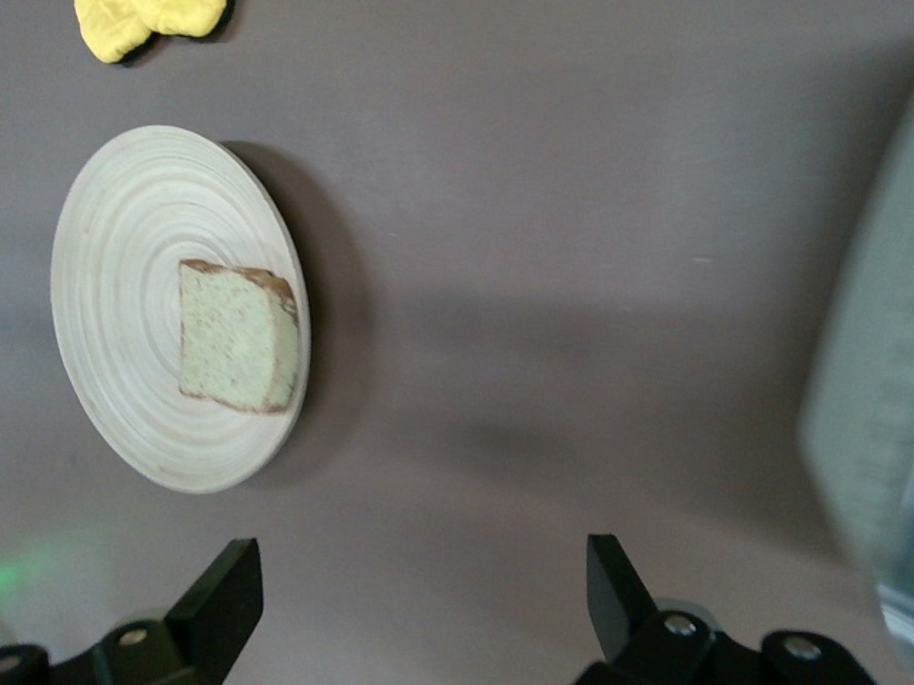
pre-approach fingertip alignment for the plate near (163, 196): left 23.4 cm, up 14.9 cm
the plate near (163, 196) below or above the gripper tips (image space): above
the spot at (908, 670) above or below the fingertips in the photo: below
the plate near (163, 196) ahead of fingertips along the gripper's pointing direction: 31.6 cm
